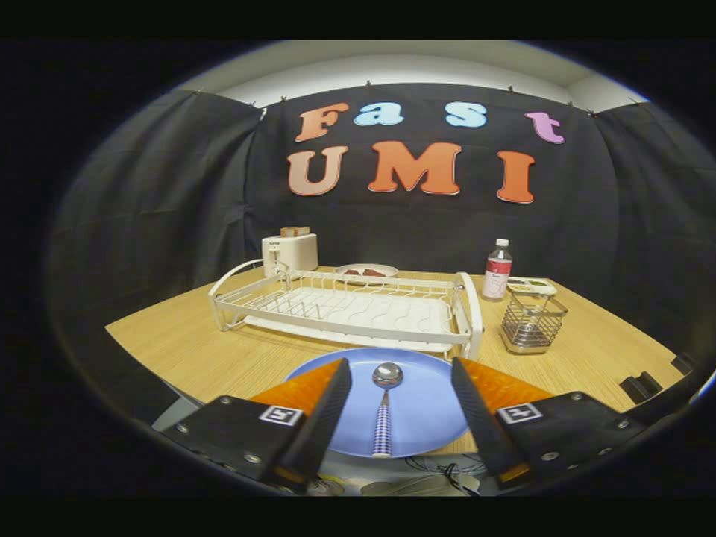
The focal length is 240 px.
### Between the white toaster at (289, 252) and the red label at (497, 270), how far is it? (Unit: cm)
58.9 cm

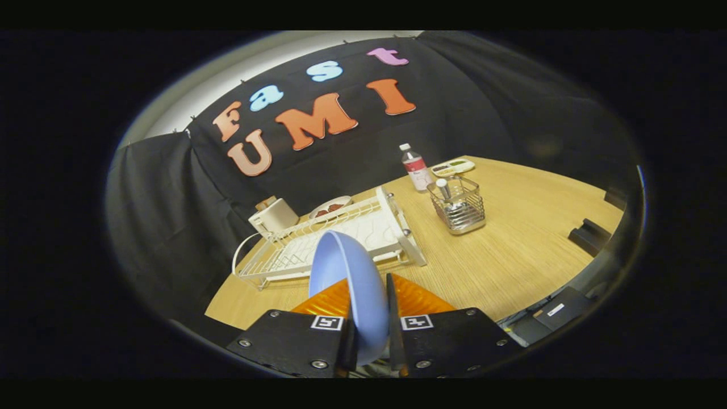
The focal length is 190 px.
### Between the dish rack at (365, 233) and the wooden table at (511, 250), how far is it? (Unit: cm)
31.5 cm

